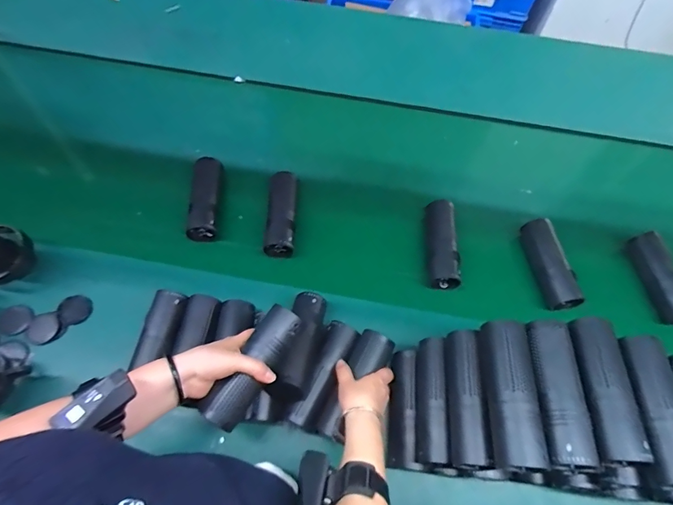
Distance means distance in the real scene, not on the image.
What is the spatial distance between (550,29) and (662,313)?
4.903 feet

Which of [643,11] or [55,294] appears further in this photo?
[643,11]

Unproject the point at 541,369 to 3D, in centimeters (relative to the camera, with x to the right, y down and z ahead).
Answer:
(23.8, 13.6, 47.5)

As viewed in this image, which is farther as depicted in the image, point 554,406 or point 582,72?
point 582,72

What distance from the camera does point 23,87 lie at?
1091 mm

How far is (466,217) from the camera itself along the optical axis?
0.86m

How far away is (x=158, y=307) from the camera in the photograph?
642mm

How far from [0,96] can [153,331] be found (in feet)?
3.15

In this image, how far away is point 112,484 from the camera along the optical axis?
25.1 cm

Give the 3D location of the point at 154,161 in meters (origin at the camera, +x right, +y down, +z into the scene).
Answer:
(-0.461, -0.229, 1.036)

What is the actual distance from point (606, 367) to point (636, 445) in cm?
8.5

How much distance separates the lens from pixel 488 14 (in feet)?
5.86

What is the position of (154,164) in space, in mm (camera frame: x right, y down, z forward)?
(-460, -224, 1039)

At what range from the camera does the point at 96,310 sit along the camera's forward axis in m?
0.69

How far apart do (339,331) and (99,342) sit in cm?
40.1

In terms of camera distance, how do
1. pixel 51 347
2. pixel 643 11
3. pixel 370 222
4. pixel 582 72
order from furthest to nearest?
pixel 643 11 > pixel 582 72 > pixel 370 222 > pixel 51 347

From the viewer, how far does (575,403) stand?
457 millimetres

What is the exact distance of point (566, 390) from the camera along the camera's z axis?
18.20 inches

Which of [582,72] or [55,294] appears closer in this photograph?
[55,294]

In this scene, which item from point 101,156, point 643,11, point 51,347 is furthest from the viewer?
point 643,11

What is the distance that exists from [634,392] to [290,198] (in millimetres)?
574

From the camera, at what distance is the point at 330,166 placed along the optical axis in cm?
125.1

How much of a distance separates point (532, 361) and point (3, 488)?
485mm
